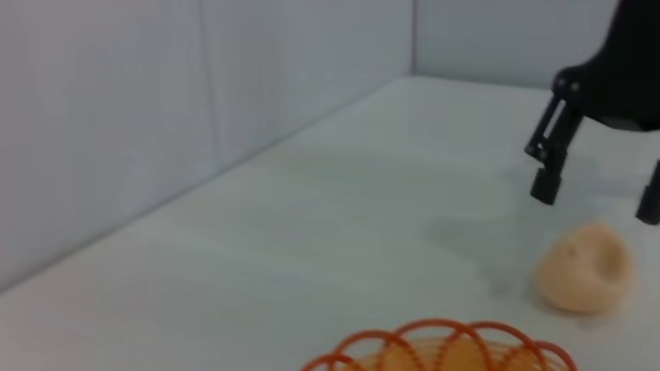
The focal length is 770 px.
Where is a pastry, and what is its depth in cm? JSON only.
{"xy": [582, 269], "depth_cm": 47.3}
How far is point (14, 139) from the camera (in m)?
0.494
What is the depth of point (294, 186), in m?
0.666
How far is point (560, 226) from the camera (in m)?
0.593
